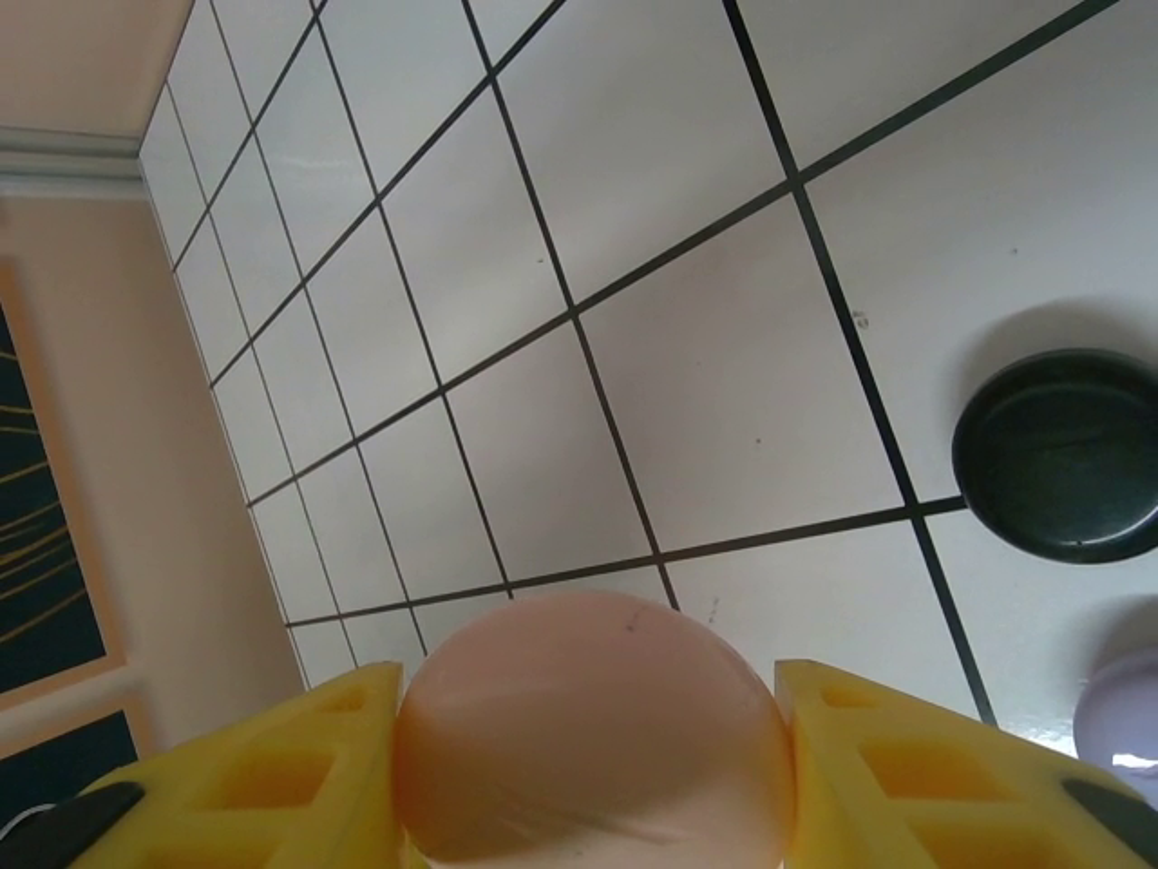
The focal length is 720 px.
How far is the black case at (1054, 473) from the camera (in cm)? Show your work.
True span ~ 4.8 cm
Edges: (1054, 352), (1054, 560)
Apparent span = 560 - 352 = 208 px
Depth = focal length * true span / apparent span = 720 * 4.8 / 208 = 16.6 cm
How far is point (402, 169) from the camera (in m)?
0.334
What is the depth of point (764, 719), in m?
0.081
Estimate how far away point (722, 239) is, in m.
0.225
